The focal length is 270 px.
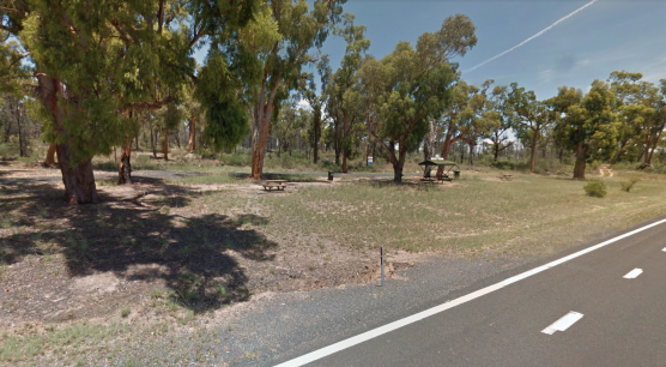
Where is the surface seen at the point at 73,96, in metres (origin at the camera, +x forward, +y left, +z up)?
(7.39, 6.72, 2.26)

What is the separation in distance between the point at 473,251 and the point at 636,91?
53.6m

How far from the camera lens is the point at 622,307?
3766 mm

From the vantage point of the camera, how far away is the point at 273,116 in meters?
22.0

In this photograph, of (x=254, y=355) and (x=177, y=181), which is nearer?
(x=254, y=355)

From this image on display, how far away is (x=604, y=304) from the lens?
12.7 feet

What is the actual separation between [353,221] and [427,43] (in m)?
16.8

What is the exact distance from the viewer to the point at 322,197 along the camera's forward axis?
1419 cm

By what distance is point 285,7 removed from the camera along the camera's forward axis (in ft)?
61.4

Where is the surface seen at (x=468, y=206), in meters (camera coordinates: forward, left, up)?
(13.12, -6.75, -1.15)

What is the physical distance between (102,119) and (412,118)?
18201 mm

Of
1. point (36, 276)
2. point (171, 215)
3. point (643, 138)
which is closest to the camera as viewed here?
point (36, 276)

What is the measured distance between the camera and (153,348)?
10.4 ft

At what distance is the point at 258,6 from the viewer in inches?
236

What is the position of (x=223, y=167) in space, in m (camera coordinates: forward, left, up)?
(31.49, 12.34, 1.84)

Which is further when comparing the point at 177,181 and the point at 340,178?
the point at 340,178

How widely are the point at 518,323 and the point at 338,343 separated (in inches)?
93.6

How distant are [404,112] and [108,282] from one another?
61.4 feet

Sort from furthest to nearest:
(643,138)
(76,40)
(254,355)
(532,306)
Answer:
(643,138), (76,40), (532,306), (254,355)

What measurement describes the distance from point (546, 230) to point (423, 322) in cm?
745

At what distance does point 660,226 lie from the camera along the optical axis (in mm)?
8828

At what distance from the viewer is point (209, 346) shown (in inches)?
126

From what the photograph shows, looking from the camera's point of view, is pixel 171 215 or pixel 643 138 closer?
pixel 171 215
